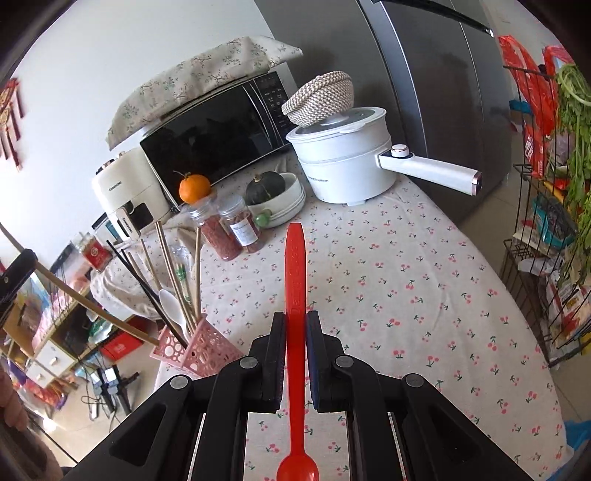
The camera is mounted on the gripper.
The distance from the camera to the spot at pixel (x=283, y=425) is 217 mm.
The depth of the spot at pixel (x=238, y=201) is 433 mm.
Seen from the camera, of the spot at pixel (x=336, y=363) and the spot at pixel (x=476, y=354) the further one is the spot at pixel (x=476, y=354).
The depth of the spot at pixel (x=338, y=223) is 461 mm.
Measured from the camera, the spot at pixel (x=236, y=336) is 346 mm away.
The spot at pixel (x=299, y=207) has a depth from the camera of 524 mm.
